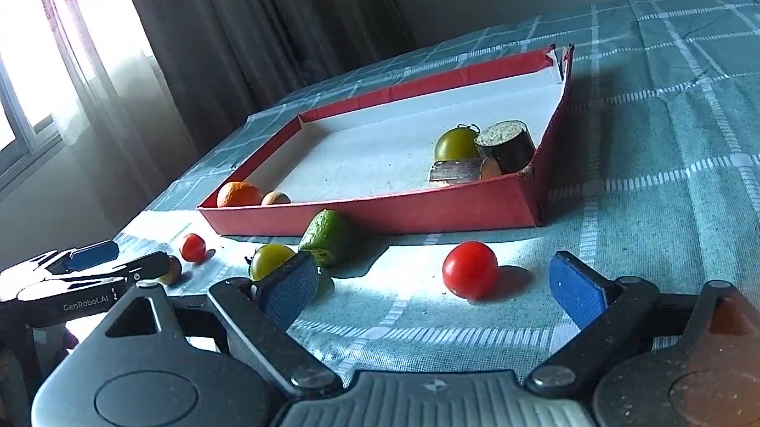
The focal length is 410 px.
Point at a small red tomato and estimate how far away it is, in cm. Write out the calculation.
Location: (470, 269)
Edge pixels: (455, 294), (487, 246)
Span in pixels = √((487 - 455)² + (294 - 246)²) = 58 px
True span ≈ 2.6 cm
Distance from the camera = focal length × true span / span in pixels = 410 × 2.6 / 58 = 18.4 cm
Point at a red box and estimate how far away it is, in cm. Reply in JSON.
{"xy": [333, 151], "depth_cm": 41.7}
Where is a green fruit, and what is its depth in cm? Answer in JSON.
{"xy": [266, 254], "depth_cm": 23.1}
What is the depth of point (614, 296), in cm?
8.8
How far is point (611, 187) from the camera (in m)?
0.21
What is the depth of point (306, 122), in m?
0.48
